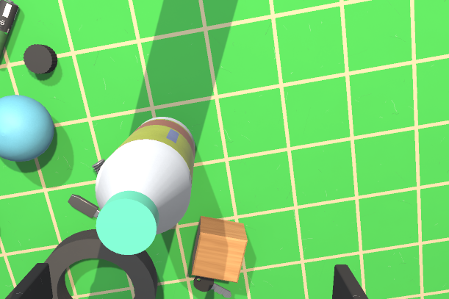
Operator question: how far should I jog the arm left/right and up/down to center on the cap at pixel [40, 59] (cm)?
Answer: left: 14.5 centimetres, then up: 7.3 centimetres
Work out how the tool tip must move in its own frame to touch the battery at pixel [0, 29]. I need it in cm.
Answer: left: 17.5 centimetres, then up: 9.7 centimetres, then forward: 23.6 centimetres
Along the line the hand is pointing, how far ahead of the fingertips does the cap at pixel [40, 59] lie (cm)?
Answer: approximately 23.7 centimetres
